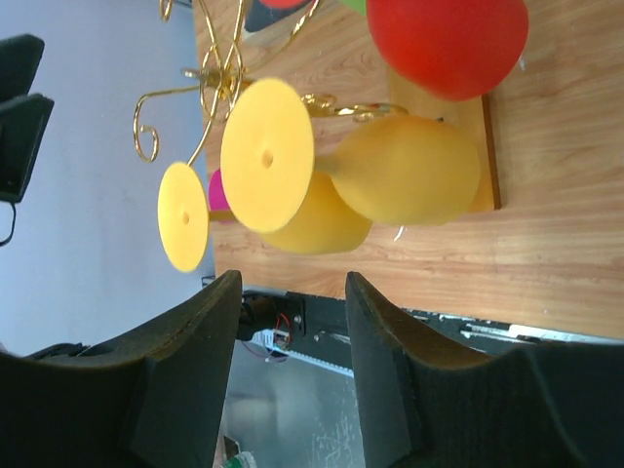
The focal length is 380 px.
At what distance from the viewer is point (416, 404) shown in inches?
2.22

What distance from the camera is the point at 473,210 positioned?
0.441 m

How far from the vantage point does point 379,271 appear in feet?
1.876

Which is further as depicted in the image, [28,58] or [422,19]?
[28,58]

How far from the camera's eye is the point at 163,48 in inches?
37.11

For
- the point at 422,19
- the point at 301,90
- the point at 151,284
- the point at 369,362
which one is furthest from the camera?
the point at 151,284

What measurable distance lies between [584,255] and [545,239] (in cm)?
3.8

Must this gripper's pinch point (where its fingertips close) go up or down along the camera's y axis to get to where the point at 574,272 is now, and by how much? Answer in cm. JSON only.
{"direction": "down", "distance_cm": 2.3}

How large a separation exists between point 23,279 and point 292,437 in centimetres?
62.3

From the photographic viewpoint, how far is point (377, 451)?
0.087 m

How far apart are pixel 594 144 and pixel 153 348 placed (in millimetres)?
438

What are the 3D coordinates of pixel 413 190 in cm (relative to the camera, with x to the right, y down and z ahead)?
(6.5, -2.5, 23.6)

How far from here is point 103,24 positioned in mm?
852

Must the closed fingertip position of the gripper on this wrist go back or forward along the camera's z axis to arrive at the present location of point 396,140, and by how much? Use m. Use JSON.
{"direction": "forward", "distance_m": 0.084}

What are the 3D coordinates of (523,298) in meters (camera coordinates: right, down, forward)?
(0.242, 0.076, 0.426)

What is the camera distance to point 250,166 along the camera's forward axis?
0.200 meters

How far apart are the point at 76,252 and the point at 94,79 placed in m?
0.384

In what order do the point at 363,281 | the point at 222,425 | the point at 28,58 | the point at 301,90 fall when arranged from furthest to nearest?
the point at 222,425, the point at 301,90, the point at 28,58, the point at 363,281

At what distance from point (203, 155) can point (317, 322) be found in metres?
0.536

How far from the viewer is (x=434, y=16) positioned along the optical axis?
0.210 meters

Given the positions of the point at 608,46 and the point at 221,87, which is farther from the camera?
the point at 608,46

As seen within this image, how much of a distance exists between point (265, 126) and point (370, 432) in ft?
0.473

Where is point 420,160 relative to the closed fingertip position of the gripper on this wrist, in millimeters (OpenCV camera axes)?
(76, -64, 86)

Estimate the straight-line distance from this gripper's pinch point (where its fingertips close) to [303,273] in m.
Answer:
0.556

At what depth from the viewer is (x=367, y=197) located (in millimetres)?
234

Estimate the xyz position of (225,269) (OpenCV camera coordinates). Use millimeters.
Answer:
(-201, 92, 914)

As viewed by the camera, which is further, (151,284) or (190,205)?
(151,284)
